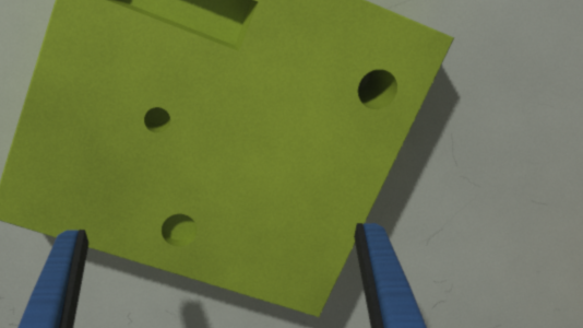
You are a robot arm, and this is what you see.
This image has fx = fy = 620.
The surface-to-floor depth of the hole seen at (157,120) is 0.3 inches.
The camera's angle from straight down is 22 deg.
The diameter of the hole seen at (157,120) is 0.3 inches.
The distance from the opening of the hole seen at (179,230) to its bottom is 0.2 inches.
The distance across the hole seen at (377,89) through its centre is 0.4 inches.
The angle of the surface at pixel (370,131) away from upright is 90 deg.
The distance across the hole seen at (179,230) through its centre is 0.4 inches.
